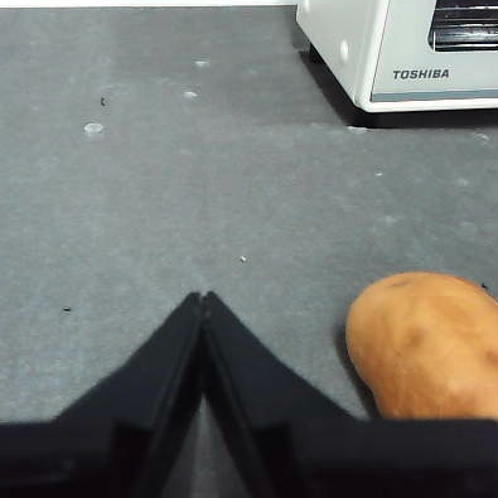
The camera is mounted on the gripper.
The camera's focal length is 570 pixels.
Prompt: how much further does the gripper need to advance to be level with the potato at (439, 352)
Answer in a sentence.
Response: The forward distance from the fingertips along the approach axis to the potato at (439, 352) is 2.5in.

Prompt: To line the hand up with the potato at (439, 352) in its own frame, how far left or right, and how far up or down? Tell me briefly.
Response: Shift 3.2in right and 2.0in down.

